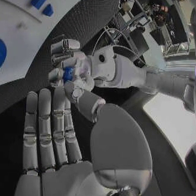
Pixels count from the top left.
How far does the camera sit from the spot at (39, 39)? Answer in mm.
164mm

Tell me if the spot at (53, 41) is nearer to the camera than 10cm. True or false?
false

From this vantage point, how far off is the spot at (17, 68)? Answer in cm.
14.8cm

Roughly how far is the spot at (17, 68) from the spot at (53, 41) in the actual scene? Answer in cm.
14.7cm

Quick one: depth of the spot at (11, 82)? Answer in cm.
15.5cm

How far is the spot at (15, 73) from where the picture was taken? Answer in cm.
15.1cm

